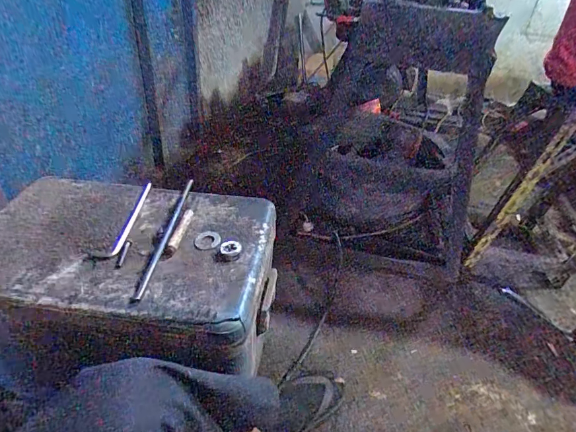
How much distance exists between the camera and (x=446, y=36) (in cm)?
83.4

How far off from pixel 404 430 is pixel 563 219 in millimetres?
775

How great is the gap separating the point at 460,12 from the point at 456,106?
0.25m

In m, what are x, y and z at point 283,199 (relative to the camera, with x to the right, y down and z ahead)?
(-0.014, -0.047, 1.093)

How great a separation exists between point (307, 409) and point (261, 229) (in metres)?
0.39

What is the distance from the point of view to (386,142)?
1070 millimetres

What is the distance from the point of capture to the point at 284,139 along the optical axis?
104.0cm

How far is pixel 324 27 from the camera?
1297 millimetres

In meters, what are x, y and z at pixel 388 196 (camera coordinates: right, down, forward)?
(0.309, -0.060, 1.158)

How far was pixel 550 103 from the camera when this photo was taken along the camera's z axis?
948 mm

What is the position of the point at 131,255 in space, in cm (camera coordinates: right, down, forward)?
(-25.7, 6.4, 61.8)

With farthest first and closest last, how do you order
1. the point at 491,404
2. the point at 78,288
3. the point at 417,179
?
the point at 417,179
the point at 491,404
the point at 78,288

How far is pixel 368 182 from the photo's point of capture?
3.722 feet

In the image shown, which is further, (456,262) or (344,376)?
(456,262)

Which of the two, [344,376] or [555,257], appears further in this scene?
[555,257]

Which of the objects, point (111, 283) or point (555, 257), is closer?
point (111, 283)

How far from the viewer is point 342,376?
83.1 cm

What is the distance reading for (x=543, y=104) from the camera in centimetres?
96.2

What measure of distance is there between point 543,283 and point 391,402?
2.132 ft

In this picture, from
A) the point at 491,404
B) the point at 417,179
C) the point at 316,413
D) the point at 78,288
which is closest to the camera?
the point at 78,288

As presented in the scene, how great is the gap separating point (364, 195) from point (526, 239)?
49.8 cm

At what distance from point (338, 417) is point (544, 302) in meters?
0.74

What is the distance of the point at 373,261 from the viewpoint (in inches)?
43.12
